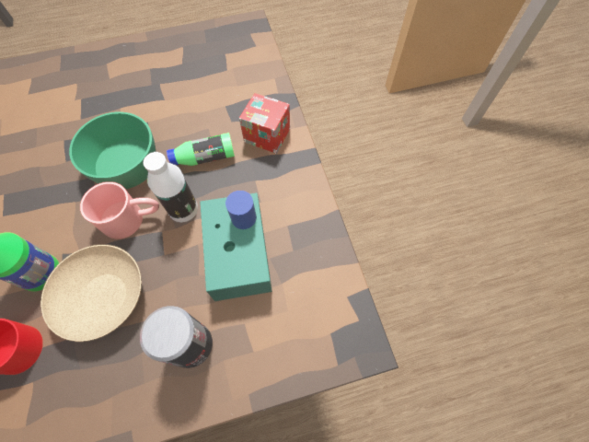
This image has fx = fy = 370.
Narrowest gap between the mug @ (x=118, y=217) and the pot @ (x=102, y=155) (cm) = 1.3
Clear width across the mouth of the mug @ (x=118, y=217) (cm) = 6.9
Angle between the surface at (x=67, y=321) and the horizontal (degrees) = 41
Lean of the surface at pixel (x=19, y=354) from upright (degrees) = 0
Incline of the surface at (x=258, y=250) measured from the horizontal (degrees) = 0
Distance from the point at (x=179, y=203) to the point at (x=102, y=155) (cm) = 23.6
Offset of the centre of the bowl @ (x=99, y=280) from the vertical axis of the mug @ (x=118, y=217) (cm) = 13.6
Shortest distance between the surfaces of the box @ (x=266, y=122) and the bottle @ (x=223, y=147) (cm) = 2.4
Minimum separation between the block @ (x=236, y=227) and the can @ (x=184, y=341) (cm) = 3.9
